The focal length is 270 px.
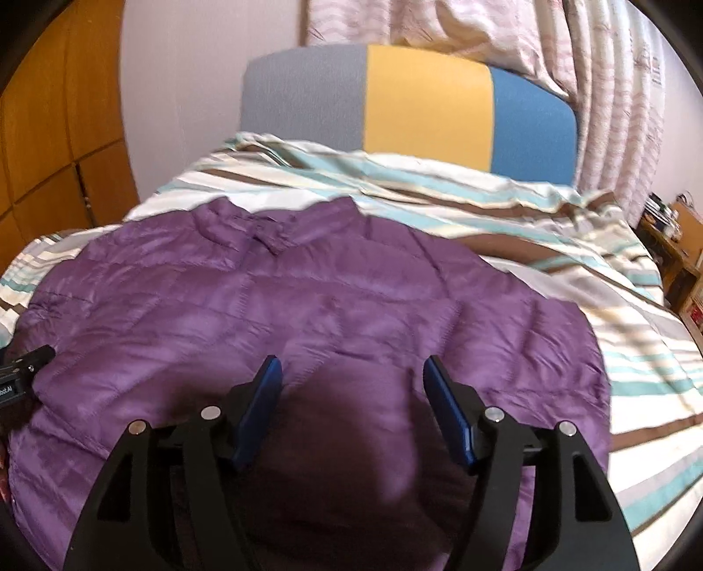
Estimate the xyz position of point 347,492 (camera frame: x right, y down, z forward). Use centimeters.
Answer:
(-0.1, 8.5, 9.4)

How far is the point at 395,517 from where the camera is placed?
8.4cm

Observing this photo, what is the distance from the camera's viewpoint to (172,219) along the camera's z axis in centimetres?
25.0

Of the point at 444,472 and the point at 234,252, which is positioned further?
the point at 234,252

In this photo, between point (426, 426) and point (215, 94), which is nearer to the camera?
point (426, 426)

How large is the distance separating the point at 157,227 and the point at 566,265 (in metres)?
0.455

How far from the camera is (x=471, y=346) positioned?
149 mm

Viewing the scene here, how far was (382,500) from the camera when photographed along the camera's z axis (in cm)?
9.1

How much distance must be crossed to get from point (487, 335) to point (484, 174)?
2.358ft

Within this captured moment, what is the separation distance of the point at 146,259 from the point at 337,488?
246mm

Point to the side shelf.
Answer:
(678, 245)

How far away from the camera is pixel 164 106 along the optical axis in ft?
2.760

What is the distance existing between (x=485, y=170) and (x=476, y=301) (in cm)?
71.2

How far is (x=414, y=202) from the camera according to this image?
21.03 inches

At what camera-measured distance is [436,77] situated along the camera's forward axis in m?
0.567

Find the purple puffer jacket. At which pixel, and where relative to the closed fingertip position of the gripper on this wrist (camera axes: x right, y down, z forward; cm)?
(308, 307), offset (-2.9, -2.8, 4.9)

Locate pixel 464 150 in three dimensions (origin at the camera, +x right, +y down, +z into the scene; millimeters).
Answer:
(334, -419, 662)

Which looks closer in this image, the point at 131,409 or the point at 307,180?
the point at 131,409

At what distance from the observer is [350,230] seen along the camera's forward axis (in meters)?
0.244
